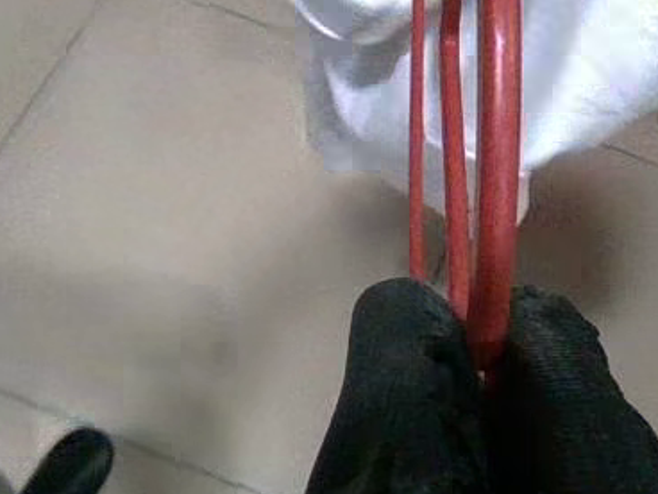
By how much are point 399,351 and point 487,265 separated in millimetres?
13

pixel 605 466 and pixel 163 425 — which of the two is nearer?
pixel 605 466

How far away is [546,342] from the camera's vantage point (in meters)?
0.073

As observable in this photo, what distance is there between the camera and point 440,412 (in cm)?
6.4

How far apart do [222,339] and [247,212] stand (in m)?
0.154

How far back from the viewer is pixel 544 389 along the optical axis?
0.068 meters

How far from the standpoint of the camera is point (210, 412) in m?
0.768

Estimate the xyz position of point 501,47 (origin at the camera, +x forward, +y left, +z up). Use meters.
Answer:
(0.073, -0.018, 0.021)

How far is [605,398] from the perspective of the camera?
0.066 m

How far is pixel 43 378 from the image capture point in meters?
0.796

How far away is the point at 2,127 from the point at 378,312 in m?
0.944

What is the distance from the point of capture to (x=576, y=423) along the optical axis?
63mm

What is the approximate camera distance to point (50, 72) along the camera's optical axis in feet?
3.099

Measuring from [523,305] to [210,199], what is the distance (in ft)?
2.630

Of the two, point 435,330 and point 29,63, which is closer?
point 435,330

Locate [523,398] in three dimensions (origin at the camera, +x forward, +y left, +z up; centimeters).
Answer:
(6.9, -1.9, -1.5)

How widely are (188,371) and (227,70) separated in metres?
0.383

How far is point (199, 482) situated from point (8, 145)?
18.65 inches

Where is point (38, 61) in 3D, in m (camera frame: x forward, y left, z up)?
(0.952, 0.366, 0.235)

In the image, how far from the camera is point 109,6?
974 mm
